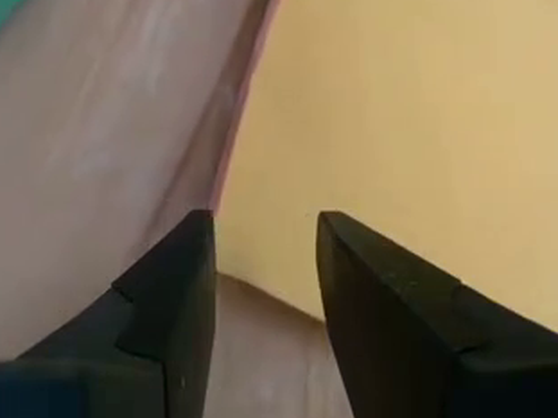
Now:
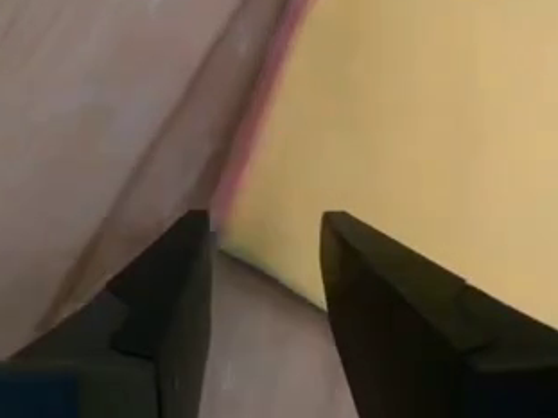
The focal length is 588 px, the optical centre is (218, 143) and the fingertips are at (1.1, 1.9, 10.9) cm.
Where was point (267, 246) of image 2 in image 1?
[260, 267]
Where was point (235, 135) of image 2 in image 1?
[219, 166]
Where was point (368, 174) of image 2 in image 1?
[344, 195]
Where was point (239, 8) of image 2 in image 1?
[221, 76]
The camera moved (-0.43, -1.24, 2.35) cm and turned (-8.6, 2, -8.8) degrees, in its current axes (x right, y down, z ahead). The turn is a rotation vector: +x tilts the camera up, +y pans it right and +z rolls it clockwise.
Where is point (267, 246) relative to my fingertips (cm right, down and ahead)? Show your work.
Match in image 1: (260, 267)
Lens distortion: small
Corrected for the turn = (260, 267) rotated by (8.6, -2, 8.8) degrees = (226, 180)
Shift in y = 180 - 246 = -66 px
Pixels from centre = 180 - 143 = 37 px
Depth = (focal length · move down - pixels from centre · move ahead) / shift = (588 · (-1.24) - 37 · 2.35) / (-66) = (-729.12 - 86.95) / (-66) = -816.07 / (-66) = 12.4 cm
Right of the camera = (x - centre x) · depth / focal length = (267 - 218) · 12.4 / 588 = 1.0 cm
Down from the camera = (y - centre y) · depth / focal length = (246 - 143) · 12.4 / 588 = 2.2 cm
Offset = (right, down, depth) - fingertips = (1.0, 2.2, 12.4) - (1.1, 1.9, 10.9) = (-0.1, 0.3, 1.5) cm
Between the fingers? maybe
